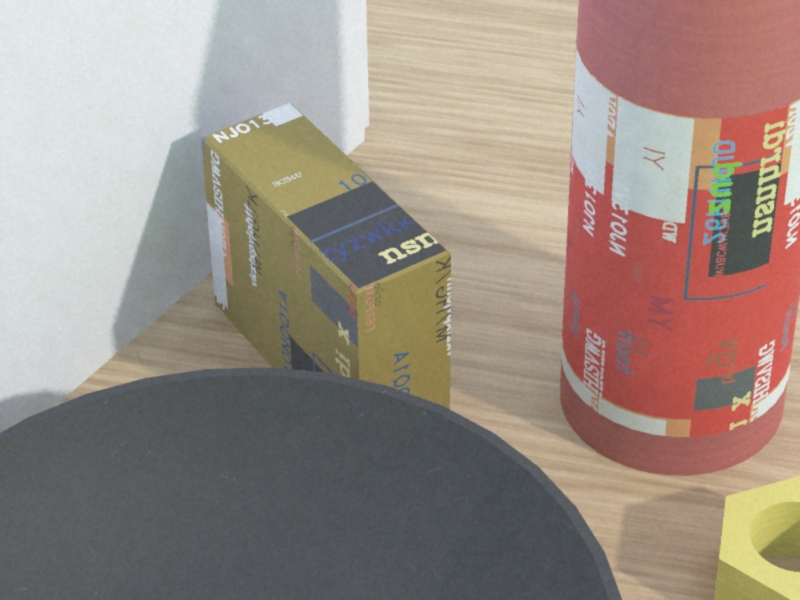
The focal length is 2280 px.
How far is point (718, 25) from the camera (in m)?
0.532
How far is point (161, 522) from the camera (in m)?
0.594
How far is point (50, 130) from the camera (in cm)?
59.9
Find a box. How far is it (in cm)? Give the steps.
Location: (323, 259)
Endpoints: (203, 161), (449, 392)
Apparent size = sqrt((449 - 203)^2 + (392 - 161)^2) = 337 px
True size: about 9.6 cm
Depth = focal length * true size / apparent size = 2280 * 9.6 / 337 = 64.9 cm
